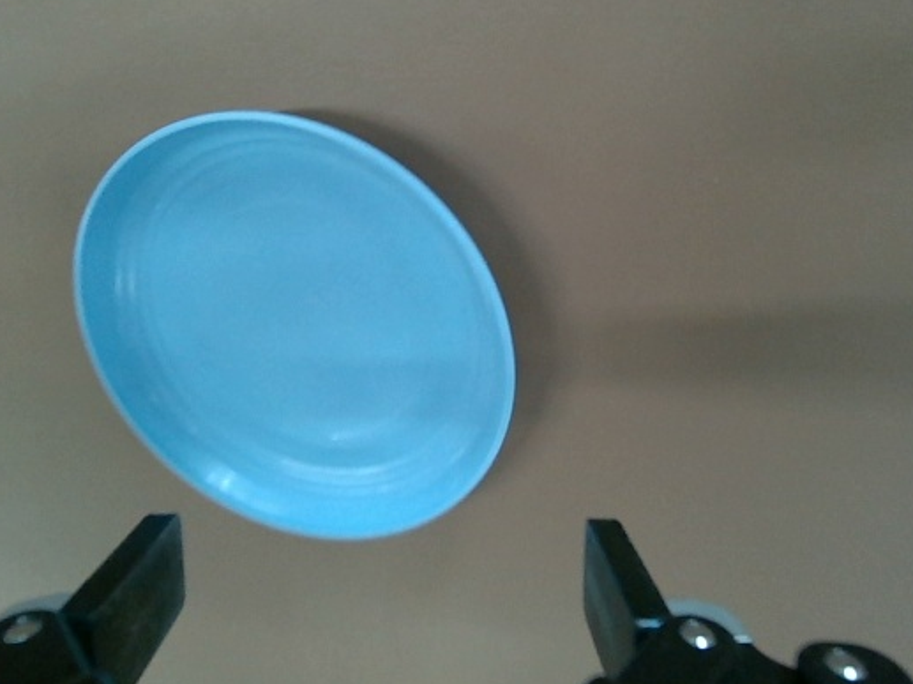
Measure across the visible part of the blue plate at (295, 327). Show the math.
Physical span ~ 19.9 cm
Opposite edges: (124, 154), (465, 495)
Span in the image = sqrt((465 - 124)**2 + (495 - 154)**2) = 482 px
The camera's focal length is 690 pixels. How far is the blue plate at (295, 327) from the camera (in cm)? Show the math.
Depth = focal length * physical span / span in the image = 690 * 19.9 / 482 = 28.5 cm
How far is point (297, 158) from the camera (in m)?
0.267
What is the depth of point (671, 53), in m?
0.226
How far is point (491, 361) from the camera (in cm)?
27.7
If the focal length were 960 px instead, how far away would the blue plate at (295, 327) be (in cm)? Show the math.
Depth = focal length * physical span / span in the image = 960 * 19.9 / 482 = 39.6 cm
